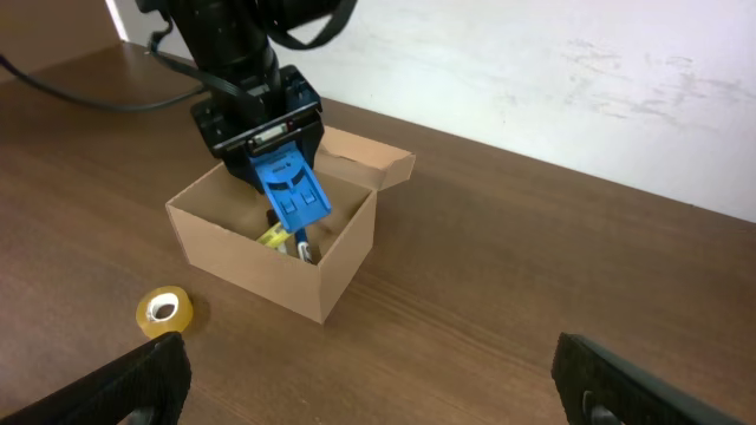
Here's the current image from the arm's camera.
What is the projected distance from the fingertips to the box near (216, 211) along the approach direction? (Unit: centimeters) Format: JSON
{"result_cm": 36.9}
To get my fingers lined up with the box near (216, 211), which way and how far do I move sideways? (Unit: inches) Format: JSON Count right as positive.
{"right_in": -8.0}
